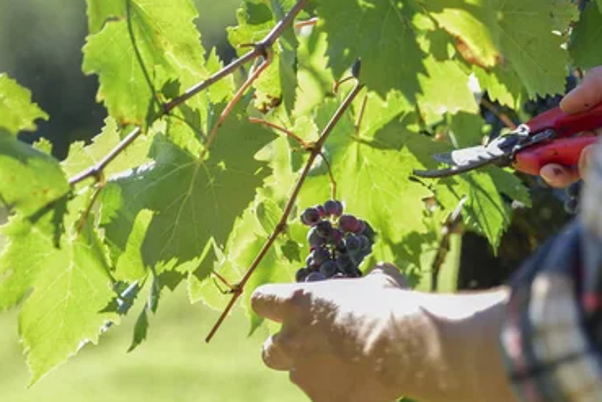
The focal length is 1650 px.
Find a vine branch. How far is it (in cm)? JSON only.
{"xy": [287, 206], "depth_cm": 112.0}
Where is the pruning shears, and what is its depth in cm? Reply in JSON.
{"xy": [534, 142], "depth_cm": 103.7}
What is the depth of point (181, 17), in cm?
104.5
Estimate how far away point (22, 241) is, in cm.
98.5
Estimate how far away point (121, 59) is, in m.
1.008
